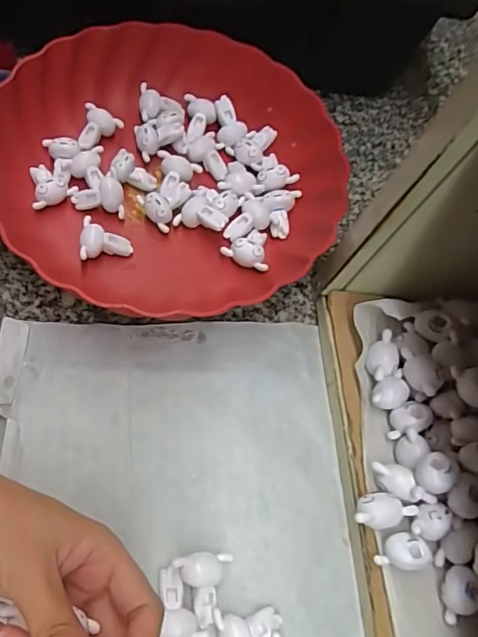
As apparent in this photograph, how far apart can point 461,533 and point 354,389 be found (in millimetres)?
92

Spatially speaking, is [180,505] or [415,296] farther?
[415,296]

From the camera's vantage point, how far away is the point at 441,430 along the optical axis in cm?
30.3

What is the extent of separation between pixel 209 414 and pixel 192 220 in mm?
141

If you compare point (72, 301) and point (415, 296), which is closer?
point (72, 301)

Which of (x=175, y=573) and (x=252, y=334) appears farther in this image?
(x=252, y=334)

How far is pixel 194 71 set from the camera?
38.2 centimetres

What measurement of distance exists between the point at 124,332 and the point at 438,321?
7.63 inches

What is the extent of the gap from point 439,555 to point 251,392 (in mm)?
133

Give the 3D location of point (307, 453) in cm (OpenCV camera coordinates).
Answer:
(3.9, 8.4, 29.9)

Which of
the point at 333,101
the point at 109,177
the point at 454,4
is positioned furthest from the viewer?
the point at 333,101

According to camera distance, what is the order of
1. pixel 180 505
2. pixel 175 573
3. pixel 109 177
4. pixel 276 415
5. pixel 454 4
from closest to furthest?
pixel 175 573
pixel 180 505
pixel 276 415
pixel 109 177
pixel 454 4

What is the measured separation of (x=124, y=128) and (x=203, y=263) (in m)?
0.129

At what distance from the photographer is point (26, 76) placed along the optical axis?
32.9 cm

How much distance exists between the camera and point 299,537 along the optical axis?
276 mm

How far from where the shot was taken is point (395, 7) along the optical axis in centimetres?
40.0

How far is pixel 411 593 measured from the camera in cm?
26.6

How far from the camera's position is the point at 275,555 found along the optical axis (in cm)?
26.8

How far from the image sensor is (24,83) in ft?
1.086

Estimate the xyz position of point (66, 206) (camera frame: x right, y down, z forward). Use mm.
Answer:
(-127, -81, 334)

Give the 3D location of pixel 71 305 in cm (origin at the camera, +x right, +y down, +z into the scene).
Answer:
(-11.5, -0.8, 30.7)

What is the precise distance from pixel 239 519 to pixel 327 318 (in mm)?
145

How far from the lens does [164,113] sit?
1.246 ft
